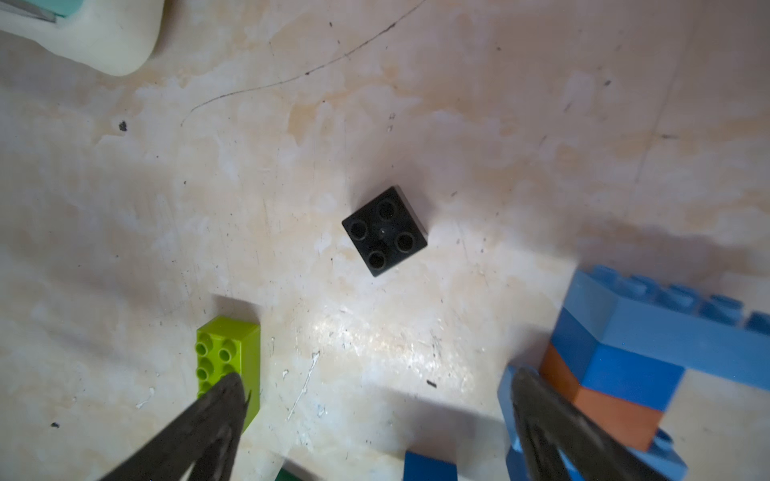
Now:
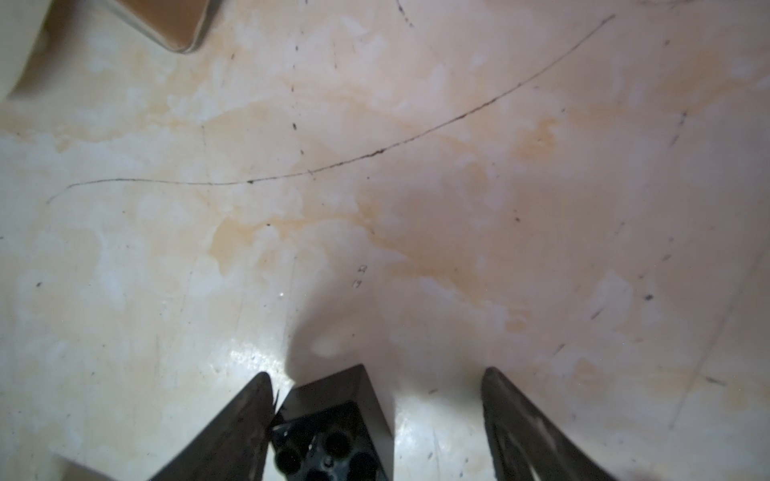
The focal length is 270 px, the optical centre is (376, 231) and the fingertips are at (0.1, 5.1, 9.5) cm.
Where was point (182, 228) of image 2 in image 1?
[267, 119]
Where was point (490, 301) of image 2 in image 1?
[486, 117]
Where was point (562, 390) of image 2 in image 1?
[548, 171]
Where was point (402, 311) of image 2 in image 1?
[424, 139]
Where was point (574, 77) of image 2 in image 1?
out of view
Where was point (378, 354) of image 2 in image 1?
[410, 175]
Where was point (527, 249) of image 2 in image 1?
[509, 70]
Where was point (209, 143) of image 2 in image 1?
[276, 53]
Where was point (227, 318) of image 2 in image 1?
[306, 175]
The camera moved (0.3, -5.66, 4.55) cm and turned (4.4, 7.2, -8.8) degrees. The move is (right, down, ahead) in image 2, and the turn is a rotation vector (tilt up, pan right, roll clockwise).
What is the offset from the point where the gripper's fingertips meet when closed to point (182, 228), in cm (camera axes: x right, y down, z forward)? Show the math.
In image 1: (267, 119)
Lens distortion: small, but non-square pixels can throw off triangulation
Estimated depth ≈ 10.3 cm
Right of the camera = (x - centre x) × depth / focal length = (182 - 376) × 10.3 / 270 = -7.4 cm
Down from the camera = (y - centre y) × depth / focal length = (228 - 231) × 10.3 / 270 = -0.1 cm
From the fingertips = (right, down, depth) - fingertips = (-7.4, -0.1, 10.3) - (0.1, 5.1, 9.5) = (-7.5, -5.2, 0.8) cm
Between the fingers? no
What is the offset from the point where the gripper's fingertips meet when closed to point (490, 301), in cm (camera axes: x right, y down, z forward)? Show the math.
In image 1: (486, 117)
Lens distortion: small, but non-square pixels can throw off triangulation
Estimated depth ≈ 9.5 cm
Right of the camera ≈ 4.0 cm
Down from the camera ≈ 2.3 cm
From the fingertips = (right, down, depth) - fingertips = (4.0, 2.3, 9.5) - (0.1, 5.1, 9.5) = (3.9, -2.8, 0.0) cm
Between the fingers? no
